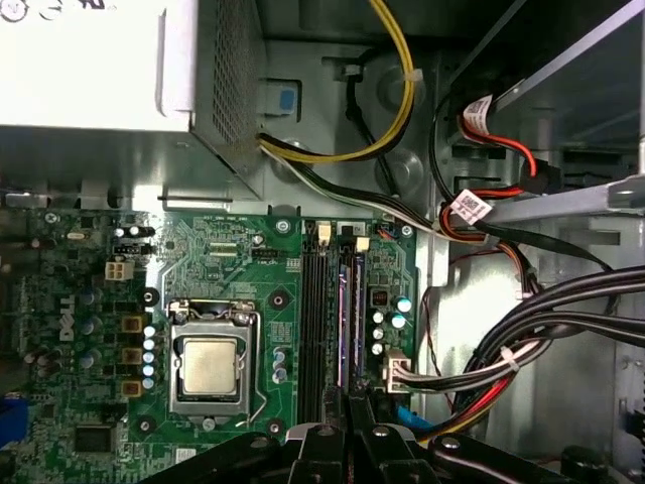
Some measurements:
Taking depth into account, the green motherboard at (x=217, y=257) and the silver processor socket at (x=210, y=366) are 6 cm apart.
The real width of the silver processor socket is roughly 5 cm.
